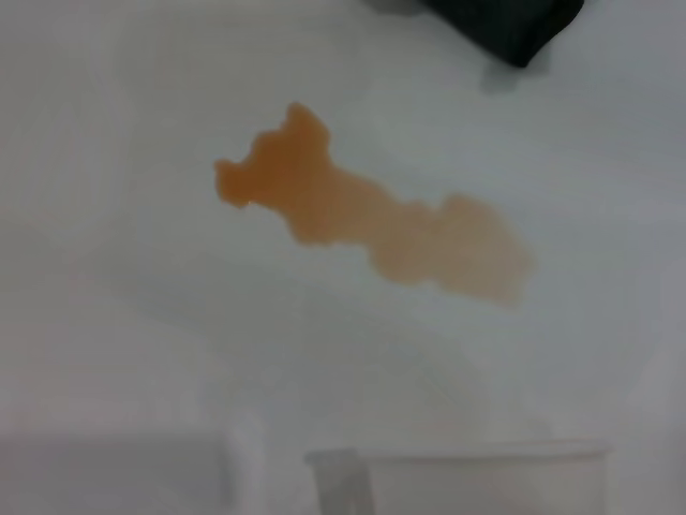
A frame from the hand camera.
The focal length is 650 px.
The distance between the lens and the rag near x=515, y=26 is 31 centimetres.
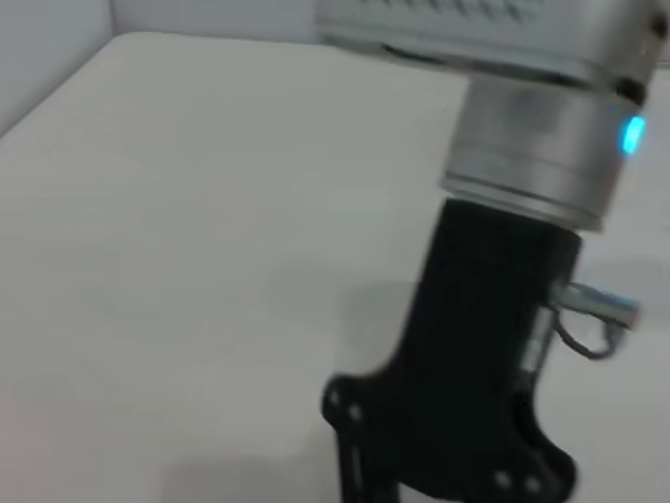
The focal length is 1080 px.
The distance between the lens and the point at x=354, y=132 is 77 centimetres.
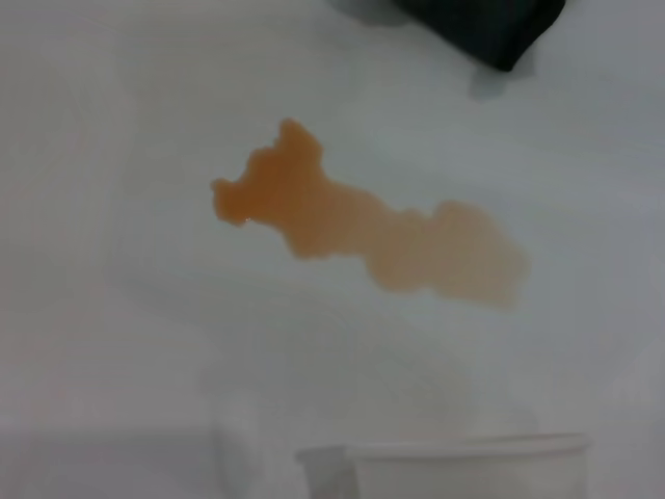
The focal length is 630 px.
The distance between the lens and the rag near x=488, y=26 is 31 centimetres.
